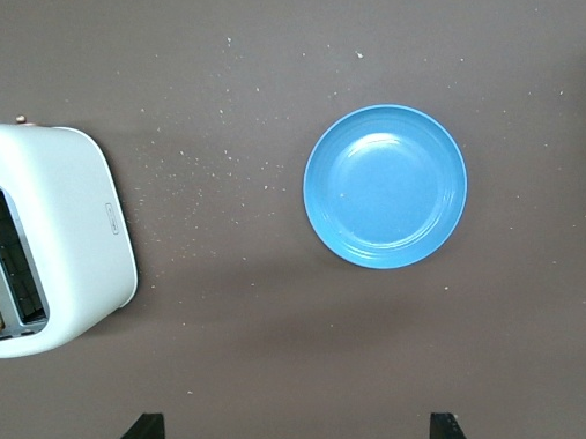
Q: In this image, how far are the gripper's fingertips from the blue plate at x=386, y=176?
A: 427 mm
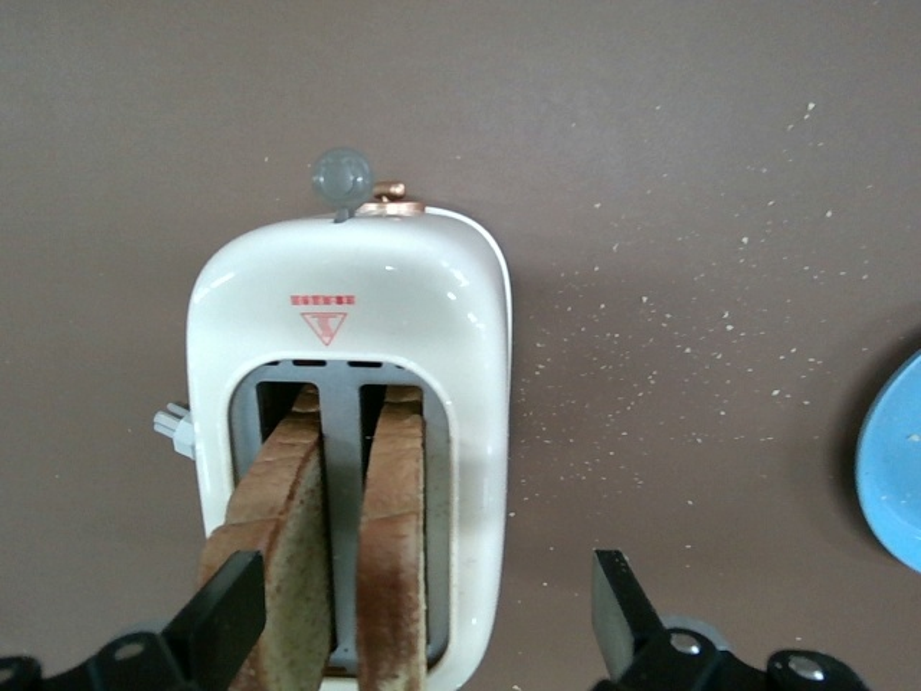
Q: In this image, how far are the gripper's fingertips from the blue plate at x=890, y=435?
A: 351 mm
